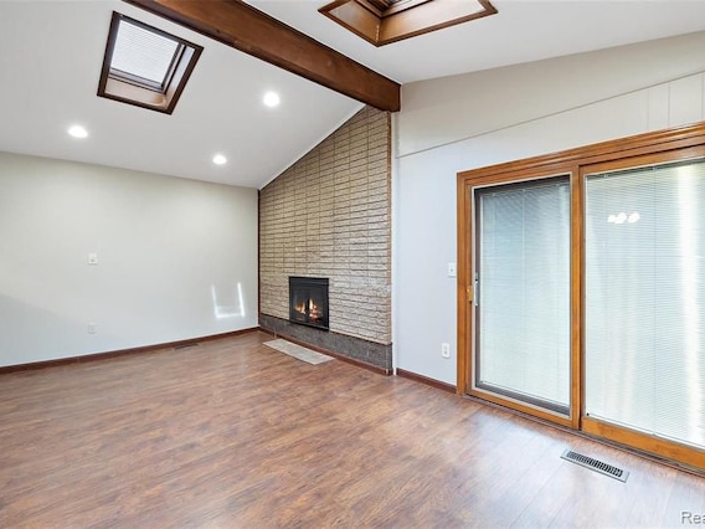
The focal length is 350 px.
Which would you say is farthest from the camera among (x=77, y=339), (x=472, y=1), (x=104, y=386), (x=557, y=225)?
(x=77, y=339)

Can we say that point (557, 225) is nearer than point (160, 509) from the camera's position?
No

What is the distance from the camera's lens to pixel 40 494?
1865 millimetres

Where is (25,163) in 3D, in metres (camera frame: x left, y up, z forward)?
(3.62, 1.12, 4.01)

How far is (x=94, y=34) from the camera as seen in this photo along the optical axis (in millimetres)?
2555

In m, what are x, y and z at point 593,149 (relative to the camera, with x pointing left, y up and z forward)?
(-1.59, 0.76, 2.28)

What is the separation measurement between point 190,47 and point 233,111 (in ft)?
2.58

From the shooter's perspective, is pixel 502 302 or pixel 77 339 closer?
pixel 502 302

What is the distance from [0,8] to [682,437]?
4.88m

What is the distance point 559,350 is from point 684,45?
1.99 meters

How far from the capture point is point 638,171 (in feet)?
7.07

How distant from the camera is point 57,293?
13.7ft

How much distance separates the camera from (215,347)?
195 inches

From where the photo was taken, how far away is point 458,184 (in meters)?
3.04

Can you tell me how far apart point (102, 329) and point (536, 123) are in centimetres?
518

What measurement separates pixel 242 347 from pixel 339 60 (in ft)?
12.3

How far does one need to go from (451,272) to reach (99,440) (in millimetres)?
2895

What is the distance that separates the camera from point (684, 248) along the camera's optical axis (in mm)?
2002

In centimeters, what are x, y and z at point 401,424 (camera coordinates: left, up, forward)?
(-36, -116, 256)

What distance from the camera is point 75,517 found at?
1.69 m

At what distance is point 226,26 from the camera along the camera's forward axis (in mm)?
2296

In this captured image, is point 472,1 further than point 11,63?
No

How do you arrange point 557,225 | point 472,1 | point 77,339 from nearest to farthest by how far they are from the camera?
point 472,1 < point 557,225 < point 77,339
